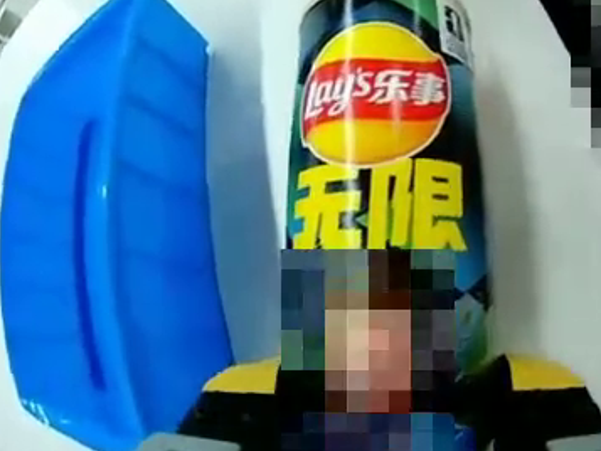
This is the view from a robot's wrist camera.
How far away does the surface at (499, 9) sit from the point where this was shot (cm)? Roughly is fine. 14 cm
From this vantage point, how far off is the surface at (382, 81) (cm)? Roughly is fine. 9 cm
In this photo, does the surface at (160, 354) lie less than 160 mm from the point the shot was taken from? yes
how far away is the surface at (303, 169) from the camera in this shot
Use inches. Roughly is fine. 4 in
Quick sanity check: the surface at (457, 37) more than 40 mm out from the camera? yes
